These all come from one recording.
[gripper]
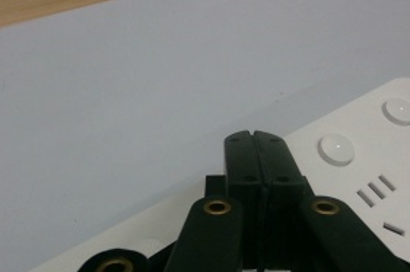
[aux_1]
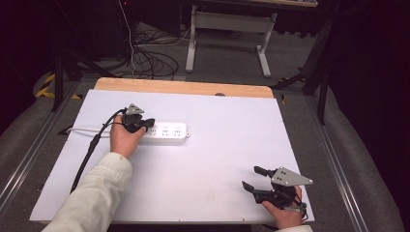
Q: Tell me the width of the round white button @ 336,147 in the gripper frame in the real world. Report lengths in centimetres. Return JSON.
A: {"estimate_cm": 1.5}
